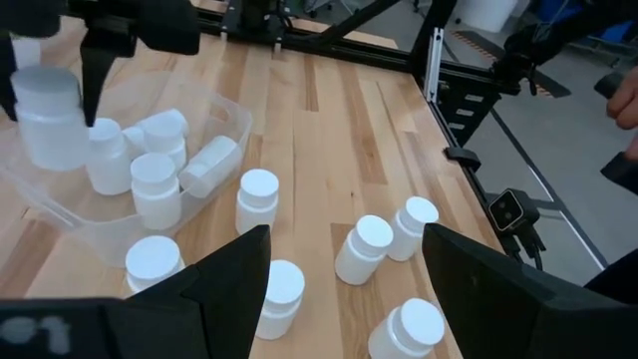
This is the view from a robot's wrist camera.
Question: If you pan a magnifier downward starting at the photo's top edge, which of the cap at pixel column 45, row 84 or the bottle at pixel column 369, row 239 does it pass over first?
Answer: the cap

Question: If the camera panned right, would the cap at pixel column 45, row 84's distance from the centre of the view grow?
Answer: yes

Question: Trading the positions of the cap at pixel column 45, row 84 and the bottle at pixel column 369, row 239, which of them, the bottle at pixel column 369, row 239 or the cap at pixel column 45, row 84, moves to the left?
Answer: the bottle

